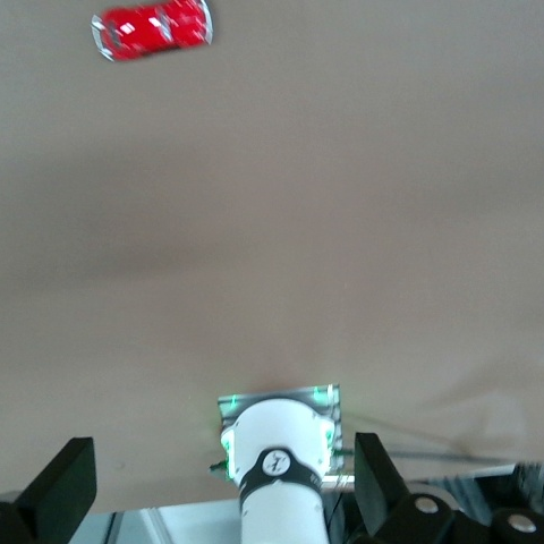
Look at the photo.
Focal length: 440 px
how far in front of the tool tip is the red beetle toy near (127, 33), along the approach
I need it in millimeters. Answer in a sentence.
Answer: Counting only the direction the gripper points, the red beetle toy near (127, 33) is ahead of the jaw tips by 296 millimeters.
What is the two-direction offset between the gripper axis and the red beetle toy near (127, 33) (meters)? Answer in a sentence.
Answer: Aligning the claw with the red beetle toy near (127, 33) in the gripper's frame takes 0.117 meters to the left and 0.280 meters up.
